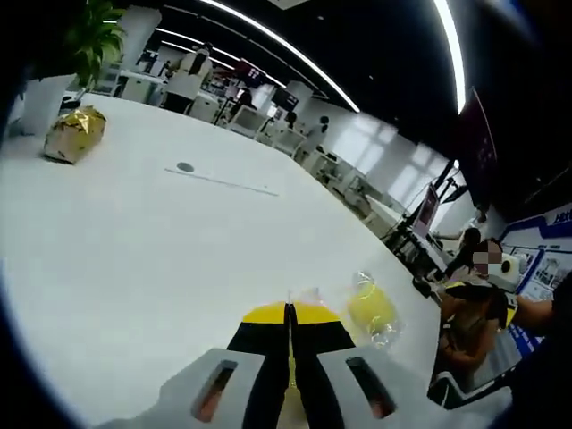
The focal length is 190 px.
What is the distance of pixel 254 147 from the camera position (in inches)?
32.73

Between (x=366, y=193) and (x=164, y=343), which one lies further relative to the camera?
(x=366, y=193)

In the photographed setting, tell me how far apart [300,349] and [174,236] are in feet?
0.67

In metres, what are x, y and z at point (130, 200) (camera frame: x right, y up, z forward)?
(-0.215, 0.020, 0.189)

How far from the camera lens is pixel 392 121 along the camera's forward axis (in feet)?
13.78

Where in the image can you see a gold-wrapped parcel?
[75,132]

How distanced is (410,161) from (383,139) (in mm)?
967

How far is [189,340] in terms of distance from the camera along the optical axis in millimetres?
116

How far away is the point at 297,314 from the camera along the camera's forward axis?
84 millimetres

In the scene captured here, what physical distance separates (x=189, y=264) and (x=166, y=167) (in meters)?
0.23

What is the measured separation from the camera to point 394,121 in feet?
13.67

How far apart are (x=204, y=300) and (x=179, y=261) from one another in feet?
0.17

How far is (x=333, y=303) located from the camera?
25.9 cm

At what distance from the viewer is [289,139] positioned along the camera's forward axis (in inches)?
118.07

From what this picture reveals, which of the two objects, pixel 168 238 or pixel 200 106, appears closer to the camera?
pixel 168 238

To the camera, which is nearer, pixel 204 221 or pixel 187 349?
pixel 187 349

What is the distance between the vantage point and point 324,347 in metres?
0.06

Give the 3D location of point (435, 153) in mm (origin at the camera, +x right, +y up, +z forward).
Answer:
(3616, 1529, 3469)
